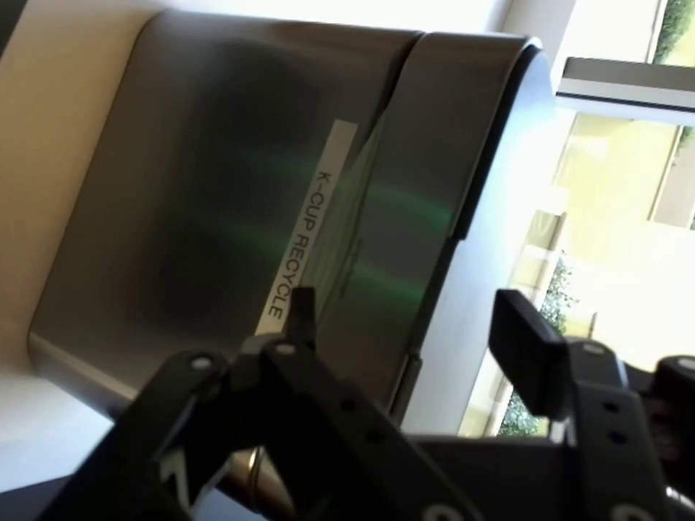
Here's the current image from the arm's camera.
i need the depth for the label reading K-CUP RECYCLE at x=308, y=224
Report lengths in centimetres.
24.8 cm
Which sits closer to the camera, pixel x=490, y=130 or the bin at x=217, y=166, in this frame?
Pixel x=490, y=130
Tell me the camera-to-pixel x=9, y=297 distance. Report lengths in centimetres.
28.6 cm
